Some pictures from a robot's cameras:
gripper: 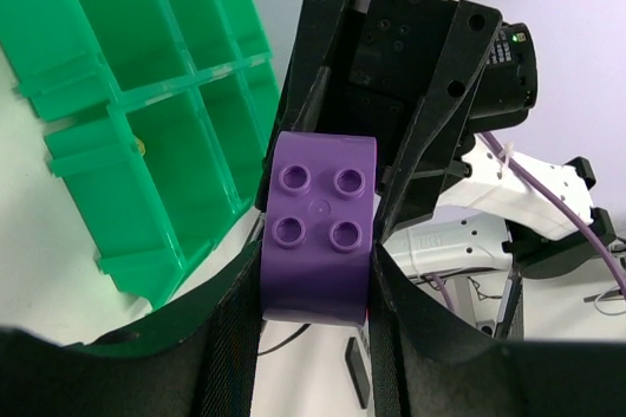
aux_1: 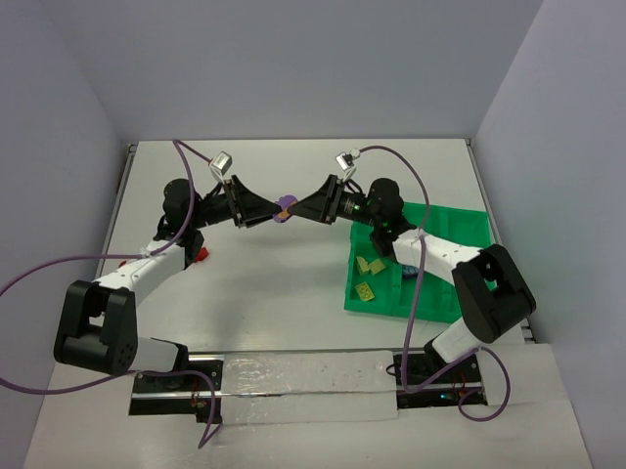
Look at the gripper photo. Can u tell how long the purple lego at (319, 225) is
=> It comes to about 5.6 cm.
